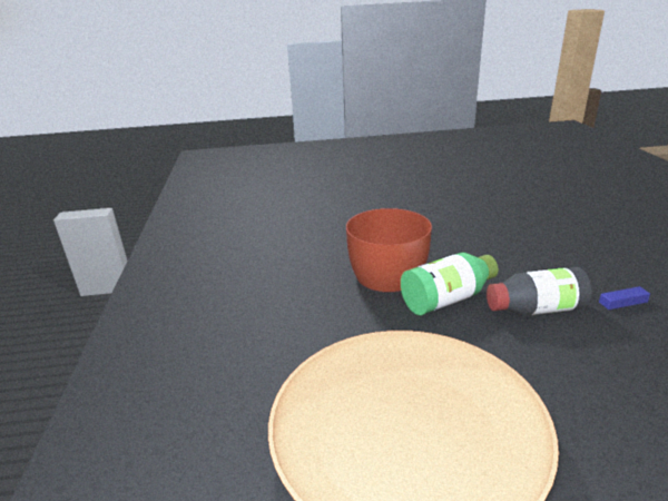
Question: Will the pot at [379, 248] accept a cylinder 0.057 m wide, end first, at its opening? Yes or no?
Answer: yes

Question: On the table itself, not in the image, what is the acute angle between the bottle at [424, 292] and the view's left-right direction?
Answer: ~28 degrees

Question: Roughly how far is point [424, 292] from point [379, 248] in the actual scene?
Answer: ~0.077 m

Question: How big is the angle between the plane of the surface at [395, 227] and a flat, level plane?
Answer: ~86 degrees

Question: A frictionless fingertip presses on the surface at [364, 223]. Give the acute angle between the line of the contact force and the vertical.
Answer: ~89 degrees

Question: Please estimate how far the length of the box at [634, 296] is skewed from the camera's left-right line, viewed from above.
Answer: ~14 degrees

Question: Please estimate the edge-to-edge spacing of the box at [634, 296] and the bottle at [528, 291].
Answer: ~0.030 m

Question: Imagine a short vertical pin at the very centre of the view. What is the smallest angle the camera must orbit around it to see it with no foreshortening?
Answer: ~28 degrees

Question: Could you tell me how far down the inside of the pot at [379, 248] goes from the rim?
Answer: ~0.063 m

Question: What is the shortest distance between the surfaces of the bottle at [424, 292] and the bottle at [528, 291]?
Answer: ~0.010 m

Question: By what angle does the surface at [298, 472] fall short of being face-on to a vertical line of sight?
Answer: ~27 degrees

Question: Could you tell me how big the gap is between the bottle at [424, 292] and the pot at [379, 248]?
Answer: ~0.009 m

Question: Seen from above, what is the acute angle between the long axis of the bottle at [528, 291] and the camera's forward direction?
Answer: ~84 degrees

